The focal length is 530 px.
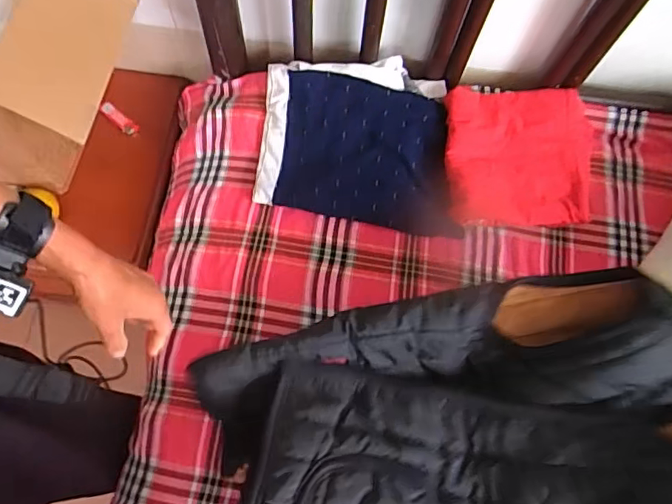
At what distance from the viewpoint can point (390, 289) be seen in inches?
28.46

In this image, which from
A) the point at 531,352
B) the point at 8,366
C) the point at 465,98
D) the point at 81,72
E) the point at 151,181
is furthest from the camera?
the point at 151,181

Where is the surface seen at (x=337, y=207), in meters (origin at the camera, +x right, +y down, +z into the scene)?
(0.002, -0.063, 0.748)

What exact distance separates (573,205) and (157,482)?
2.151 feet

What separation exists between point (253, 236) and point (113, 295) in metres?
0.304

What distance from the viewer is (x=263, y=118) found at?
782mm

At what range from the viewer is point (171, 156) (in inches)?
34.34

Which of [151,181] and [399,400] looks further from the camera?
[151,181]

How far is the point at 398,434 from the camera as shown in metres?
0.575

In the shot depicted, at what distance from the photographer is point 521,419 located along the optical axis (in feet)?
1.857

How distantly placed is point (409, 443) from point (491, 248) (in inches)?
12.62

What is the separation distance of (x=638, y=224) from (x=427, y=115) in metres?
0.343

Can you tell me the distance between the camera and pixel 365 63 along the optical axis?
766mm

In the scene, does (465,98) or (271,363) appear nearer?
(271,363)

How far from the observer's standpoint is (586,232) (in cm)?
76.6

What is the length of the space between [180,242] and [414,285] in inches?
13.31

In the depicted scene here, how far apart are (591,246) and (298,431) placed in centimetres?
49.1

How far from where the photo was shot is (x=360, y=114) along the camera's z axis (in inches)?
30.32

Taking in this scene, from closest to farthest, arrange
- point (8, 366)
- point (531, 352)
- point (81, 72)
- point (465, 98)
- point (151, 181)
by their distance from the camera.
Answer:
1. point (8, 366)
2. point (531, 352)
3. point (81, 72)
4. point (465, 98)
5. point (151, 181)

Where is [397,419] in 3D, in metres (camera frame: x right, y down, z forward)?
(0.067, 0.184, 0.583)

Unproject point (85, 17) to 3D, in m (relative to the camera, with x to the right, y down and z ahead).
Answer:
(-0.323, -0.302, 0.684)

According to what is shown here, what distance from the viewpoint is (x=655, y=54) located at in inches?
28.35
